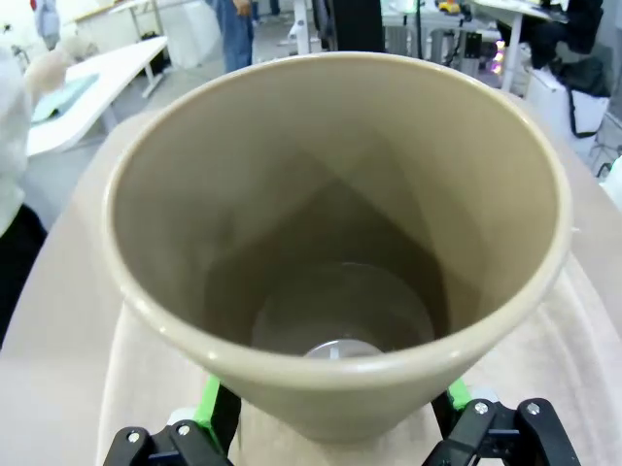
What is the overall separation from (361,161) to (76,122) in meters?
0.645

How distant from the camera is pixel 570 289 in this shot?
7.30 inches

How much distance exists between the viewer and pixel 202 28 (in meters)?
2.873

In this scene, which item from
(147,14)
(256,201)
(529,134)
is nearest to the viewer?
(529,134)

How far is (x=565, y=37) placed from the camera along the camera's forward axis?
155.0 cm

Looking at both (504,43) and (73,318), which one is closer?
(73,318)

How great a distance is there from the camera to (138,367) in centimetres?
18.0

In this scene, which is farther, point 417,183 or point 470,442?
point 417,183

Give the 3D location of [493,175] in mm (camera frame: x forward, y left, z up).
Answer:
(89, -51, 18)

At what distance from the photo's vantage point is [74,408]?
0.179m

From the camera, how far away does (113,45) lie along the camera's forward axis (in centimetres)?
288.0

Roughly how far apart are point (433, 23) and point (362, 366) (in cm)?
183.8

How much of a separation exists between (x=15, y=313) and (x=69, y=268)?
0.232 ft

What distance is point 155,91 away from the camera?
2701 mm

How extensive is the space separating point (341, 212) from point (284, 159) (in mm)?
32

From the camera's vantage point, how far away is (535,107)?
5.220ft

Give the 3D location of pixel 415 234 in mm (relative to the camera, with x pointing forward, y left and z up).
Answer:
(130, -40, 2)

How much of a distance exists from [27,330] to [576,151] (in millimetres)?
2467

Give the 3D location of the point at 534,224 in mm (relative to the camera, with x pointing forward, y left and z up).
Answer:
(70, -51, 3)

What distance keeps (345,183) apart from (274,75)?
1.88 inches

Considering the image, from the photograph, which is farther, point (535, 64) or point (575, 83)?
point (535, 64)

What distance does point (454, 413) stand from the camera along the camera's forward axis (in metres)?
0.094

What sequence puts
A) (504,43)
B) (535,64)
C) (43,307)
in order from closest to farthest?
(43,307) < (535,64) < (504,43)
